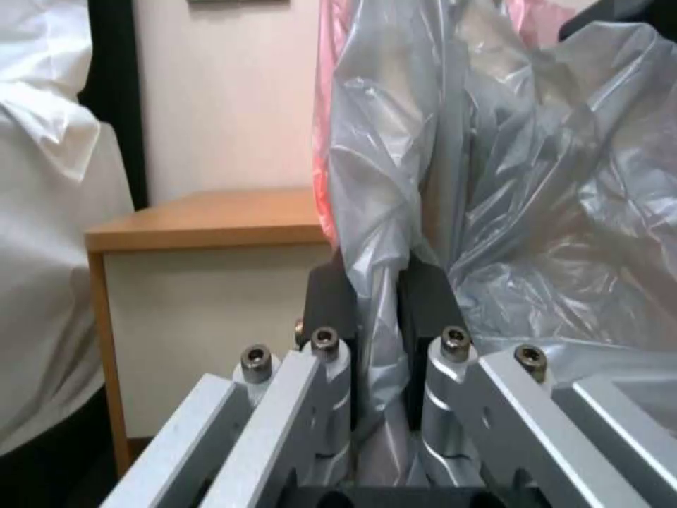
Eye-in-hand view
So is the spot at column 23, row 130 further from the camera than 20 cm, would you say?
yes
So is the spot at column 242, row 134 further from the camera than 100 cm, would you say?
no
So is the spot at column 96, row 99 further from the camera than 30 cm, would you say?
yes
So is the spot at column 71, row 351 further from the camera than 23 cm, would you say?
yes
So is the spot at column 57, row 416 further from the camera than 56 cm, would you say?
no
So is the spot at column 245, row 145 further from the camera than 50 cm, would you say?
yes
